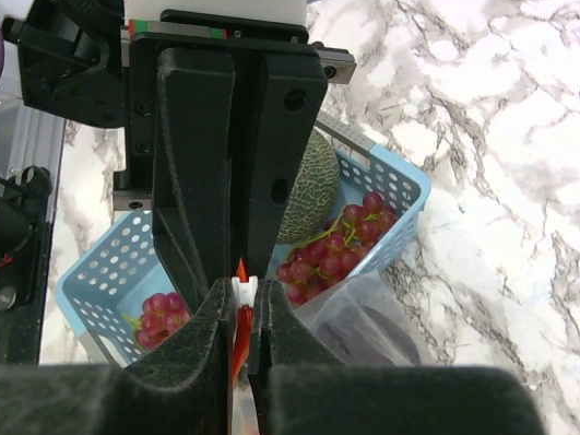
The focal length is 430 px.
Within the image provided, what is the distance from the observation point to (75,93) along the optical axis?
22.9 cm

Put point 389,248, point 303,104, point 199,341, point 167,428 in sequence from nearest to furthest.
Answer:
point 167,428 < point 199,341 < point 303,104 < point 389,248

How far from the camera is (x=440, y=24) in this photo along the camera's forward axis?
0.522m

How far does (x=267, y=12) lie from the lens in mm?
140

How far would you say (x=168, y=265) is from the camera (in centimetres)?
18.8

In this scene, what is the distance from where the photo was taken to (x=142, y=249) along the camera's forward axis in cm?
44.1

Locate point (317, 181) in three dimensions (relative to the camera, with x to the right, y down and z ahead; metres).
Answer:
(0.022, -0.029, 0.360)

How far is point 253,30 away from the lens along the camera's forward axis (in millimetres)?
142

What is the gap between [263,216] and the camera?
0.507 ft

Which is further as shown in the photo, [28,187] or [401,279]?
[28,187]

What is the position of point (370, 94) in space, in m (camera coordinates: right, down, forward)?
(0.092, -0.140, 0.501)

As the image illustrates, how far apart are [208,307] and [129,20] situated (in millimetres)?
89

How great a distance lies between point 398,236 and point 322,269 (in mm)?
69

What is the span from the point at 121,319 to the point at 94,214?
0.158m

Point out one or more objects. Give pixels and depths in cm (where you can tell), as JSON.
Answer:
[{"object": "white slider", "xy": [246, 289], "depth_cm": 13.4}, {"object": "dark purple fruit", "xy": [365, 336]}]

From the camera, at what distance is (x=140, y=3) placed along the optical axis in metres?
0.130

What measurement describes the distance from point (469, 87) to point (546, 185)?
0.444 ft

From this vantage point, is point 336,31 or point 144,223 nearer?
point 144,223
